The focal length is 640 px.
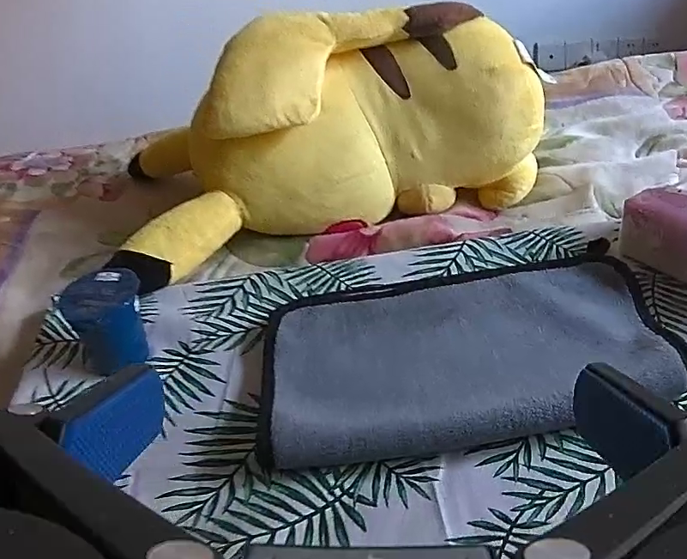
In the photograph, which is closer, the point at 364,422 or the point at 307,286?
the point at 364,422

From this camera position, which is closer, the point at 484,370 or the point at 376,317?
the point at 484,370

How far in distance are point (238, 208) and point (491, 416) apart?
0.337 m

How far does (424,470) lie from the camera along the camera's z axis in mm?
370

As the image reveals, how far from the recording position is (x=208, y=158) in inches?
24.10

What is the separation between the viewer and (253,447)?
40.3 cm

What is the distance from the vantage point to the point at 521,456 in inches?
14.52

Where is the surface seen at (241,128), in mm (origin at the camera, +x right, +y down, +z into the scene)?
(-94, -136, 566)

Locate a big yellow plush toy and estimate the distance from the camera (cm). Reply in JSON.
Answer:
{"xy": [368, 133], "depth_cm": 61.5}

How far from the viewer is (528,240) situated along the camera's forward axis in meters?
0.561

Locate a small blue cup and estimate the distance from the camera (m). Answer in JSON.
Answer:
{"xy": [106, 318], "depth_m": 0.442}

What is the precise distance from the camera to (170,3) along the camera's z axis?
4.752 feet

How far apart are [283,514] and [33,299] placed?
37.7cm

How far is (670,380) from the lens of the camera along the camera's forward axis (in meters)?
0.365

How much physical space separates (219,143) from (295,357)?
248 mm

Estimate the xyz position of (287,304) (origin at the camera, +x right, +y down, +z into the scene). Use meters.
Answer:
(-0.044, 0.020, 0.510)

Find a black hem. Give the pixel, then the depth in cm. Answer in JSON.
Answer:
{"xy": [266, 385], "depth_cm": 42.8}

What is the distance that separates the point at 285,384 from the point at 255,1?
4.227 feet

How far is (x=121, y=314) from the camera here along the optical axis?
0.450m

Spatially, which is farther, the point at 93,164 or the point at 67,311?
the point at 93,164
